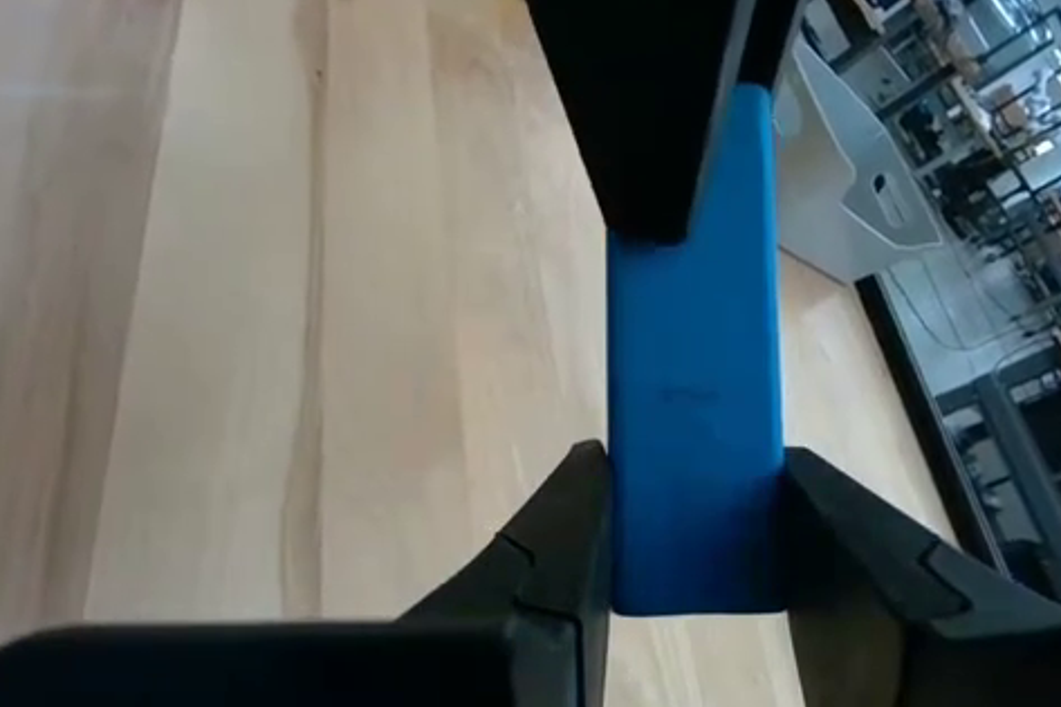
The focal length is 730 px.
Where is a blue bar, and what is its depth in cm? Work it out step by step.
Position in the image: (696, 411)
Edge pixels: (609, 352), (778, 348)
Size in the image = √((778 - 609)² + (352 - 348)²) = 169 px
Actual size ≈ 2.4 cm
Distance = focal length · actual size / size in the image = 730 · 2.4 / 169 = 10.4 cm
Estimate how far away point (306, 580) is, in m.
0.17
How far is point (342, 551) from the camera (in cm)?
18.4
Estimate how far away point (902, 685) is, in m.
0.06
